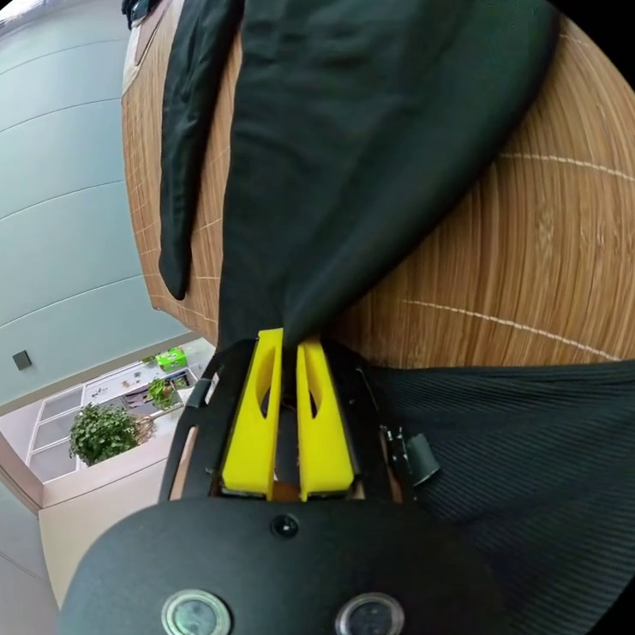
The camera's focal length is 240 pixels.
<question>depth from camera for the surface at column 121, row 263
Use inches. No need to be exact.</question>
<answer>Roughly 46 inches.</answer>
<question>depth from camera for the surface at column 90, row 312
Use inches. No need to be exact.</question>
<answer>Roughly 42 inches.</answer>
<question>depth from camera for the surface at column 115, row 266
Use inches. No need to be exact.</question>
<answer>Roughly 45 inches.</answer>
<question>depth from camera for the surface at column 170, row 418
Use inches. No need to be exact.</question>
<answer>Roughly 102 inches.</answer>
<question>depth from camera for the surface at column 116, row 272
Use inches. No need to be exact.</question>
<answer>Roughly 46 inches.</answer>
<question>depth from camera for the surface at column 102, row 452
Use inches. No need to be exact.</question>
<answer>Roughly 60 inches.</answer>
